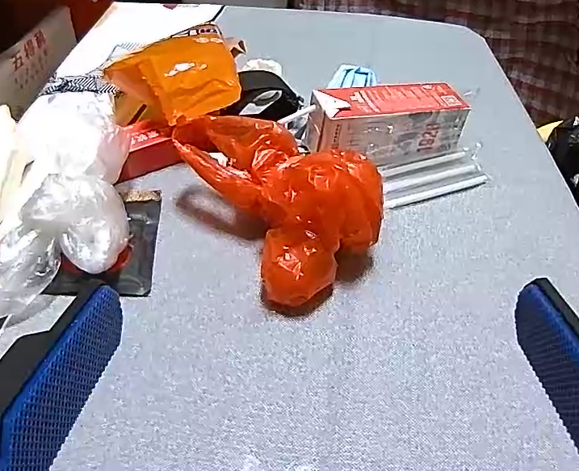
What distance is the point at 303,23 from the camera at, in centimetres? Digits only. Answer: 56.9
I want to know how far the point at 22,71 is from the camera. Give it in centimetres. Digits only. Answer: 46.6
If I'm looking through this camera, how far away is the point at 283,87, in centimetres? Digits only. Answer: 38.3
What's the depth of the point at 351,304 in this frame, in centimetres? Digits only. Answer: 28.4
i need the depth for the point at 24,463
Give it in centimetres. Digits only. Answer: 7.0
